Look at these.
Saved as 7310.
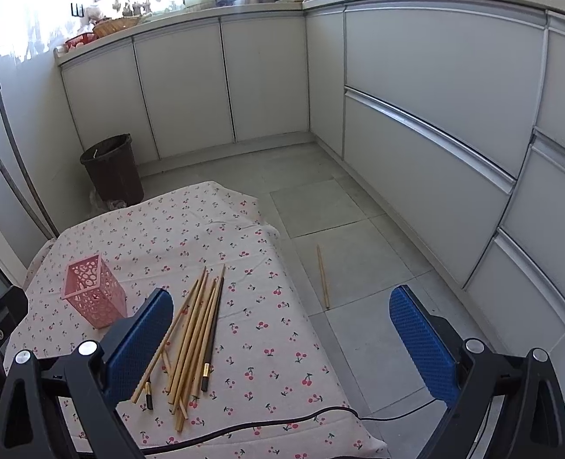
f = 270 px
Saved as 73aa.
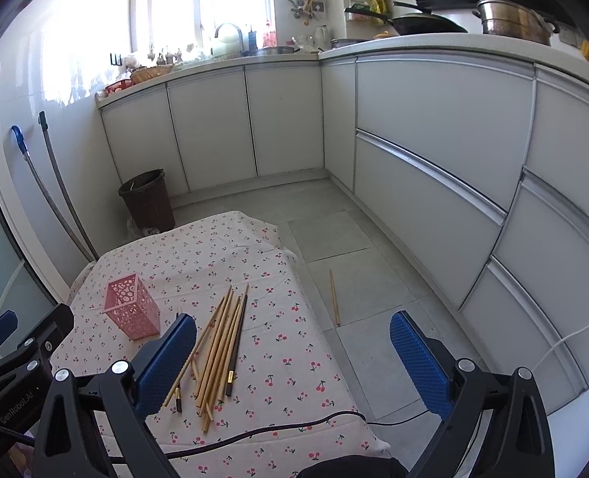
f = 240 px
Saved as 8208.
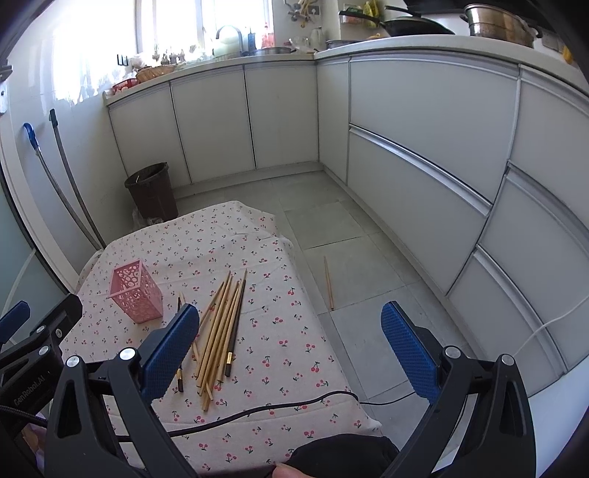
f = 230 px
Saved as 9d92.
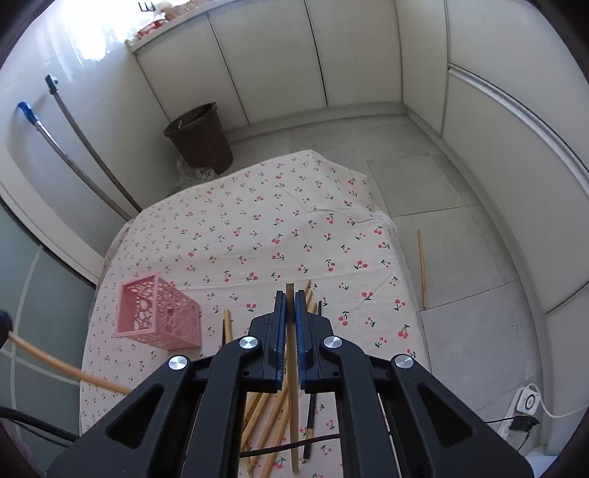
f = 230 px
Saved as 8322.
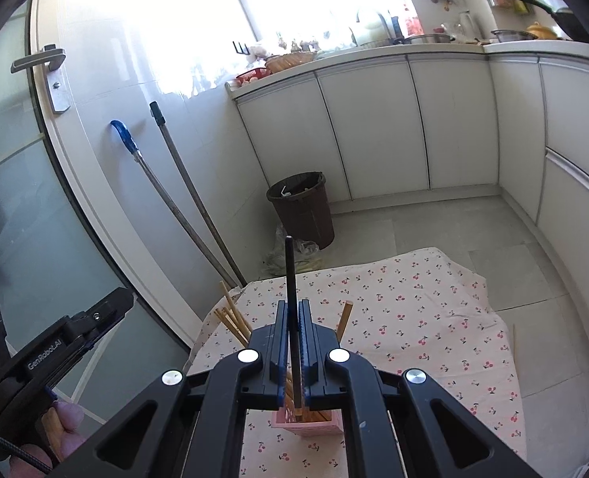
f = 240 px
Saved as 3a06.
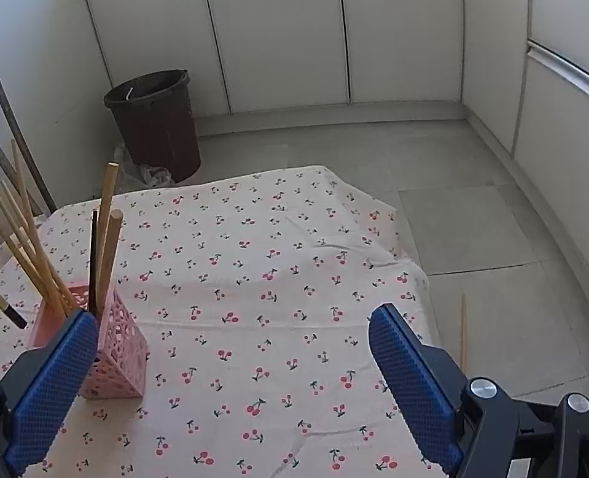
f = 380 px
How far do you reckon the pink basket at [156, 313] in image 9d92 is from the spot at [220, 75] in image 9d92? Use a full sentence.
The actual distance between the pink basket at [156, 313] in image 9d92 and the spot at [220, 75] in image 9d92 is close to 1048 mm.
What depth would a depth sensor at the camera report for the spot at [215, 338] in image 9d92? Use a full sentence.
Measured from the camera, the spot at [215, 338] in image 9d92 is 279 mm away.
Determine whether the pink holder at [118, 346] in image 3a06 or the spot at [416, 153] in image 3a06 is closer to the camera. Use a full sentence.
Measured from the camera, the closer of the pink holder at [118, 346] in image 3a06 and the spot at [416, 153] in image 3a06 is the pink holder at [118, 346] in image 3a06.
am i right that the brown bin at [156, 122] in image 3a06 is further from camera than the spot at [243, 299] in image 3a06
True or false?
True
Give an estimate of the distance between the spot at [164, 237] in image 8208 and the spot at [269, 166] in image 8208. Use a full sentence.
As the crow flies, the spot at [164, 237] in image 8208 to the spot at [269, 166] in image 8208 is 928 mm.
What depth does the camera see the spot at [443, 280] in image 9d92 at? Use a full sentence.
In camera coordinates, the spot at [443, 280] in image 9d92 has a depth of 491 mm.
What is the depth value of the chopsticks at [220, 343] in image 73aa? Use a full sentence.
Relative to the camera, the chopsticks at [220, 343] in image 73aa sits at a depth of 358 mm.
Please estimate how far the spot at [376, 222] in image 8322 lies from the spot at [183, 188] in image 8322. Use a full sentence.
The spot at [183, 188] in image 8322 lies at a distance from the spot at [376, 222] in image 8322 of about 856 mm.
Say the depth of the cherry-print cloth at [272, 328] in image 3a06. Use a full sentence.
Seen from the camera, the cherry-print cloth at [272, 328] in image 3a06 lies at a depth of 381 mm.
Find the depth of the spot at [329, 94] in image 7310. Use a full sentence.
The camera sees the spot at [329, 94] in image 7310 at a depth of 1040 mm.
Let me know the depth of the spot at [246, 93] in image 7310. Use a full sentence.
The distance between the camera and the spot at [246, 93] in image 7310 comes out to 1174 mm.
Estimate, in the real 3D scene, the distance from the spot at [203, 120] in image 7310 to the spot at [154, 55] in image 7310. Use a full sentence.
The distance from the spot at [203, 120] in image 7310 to the spot at [154, 55] in image 7310 is 416 mm.
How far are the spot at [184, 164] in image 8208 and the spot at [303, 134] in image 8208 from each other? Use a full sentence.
The spot at [184, 164] in image 8208 and the spot at [303, 134] in image 8208 sit about 725 mm from each other.
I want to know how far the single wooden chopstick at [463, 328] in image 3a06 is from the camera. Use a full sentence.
The single wooden chopstick at [463, 328] in image 3a06 appears at a camera distance of 652 mm.
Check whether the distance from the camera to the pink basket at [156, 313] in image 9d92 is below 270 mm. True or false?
True
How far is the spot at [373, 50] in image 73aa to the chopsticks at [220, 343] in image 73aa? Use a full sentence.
The distance from the spot at [373, 50] in image 73aa to the chopsticks at [220, 343] in image 73aa is 944 mm.
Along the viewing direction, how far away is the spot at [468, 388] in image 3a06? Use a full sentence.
The spot at [468, 388] in image 3a06 appears at a camera distance of 77 mm.
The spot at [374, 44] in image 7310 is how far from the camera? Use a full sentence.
Seen from the camera, the spot at [374, 44] in image 7310 lies at a depth of 637 mm.
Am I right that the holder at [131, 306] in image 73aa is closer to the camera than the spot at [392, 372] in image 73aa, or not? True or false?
True
